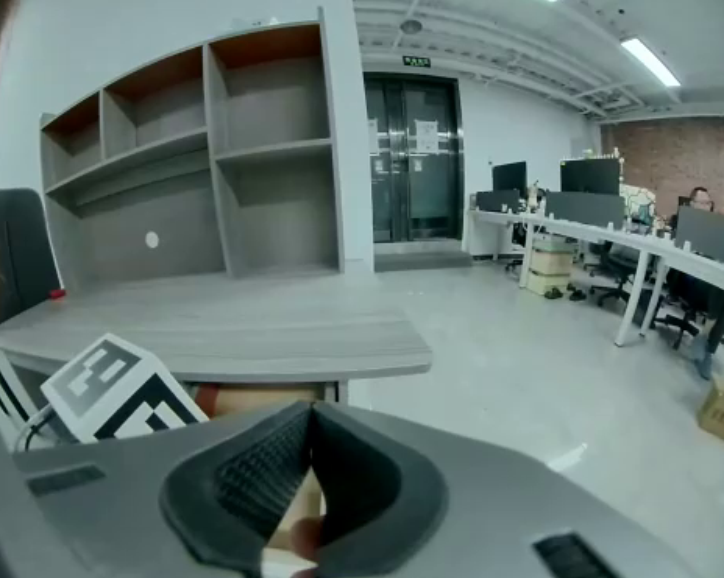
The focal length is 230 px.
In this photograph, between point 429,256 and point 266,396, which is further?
point 429,256

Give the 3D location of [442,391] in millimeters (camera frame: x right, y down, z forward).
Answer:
(406, 501, 1100)

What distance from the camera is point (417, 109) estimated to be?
2.714m

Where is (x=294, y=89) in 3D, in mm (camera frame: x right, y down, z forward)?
(-144, -486, 448)

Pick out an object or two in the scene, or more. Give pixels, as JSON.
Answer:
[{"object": "dark chair", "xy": [8, 262]}]

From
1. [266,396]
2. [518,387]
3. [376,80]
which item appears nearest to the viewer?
[266,396]

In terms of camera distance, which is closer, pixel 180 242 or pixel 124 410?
pixel 124 410

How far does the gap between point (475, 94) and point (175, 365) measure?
4090 millimetres

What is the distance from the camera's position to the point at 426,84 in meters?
2.592

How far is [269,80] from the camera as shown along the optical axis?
0.428m

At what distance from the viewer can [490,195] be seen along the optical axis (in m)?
2.604

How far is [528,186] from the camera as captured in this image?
2.226 m

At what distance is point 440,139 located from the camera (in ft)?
9.443

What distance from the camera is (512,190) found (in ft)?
7.480

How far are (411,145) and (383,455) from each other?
350.5 centimetres

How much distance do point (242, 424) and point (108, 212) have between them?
846 millimetres

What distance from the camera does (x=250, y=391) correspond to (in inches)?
12.27

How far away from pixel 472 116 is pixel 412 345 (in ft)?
12.346
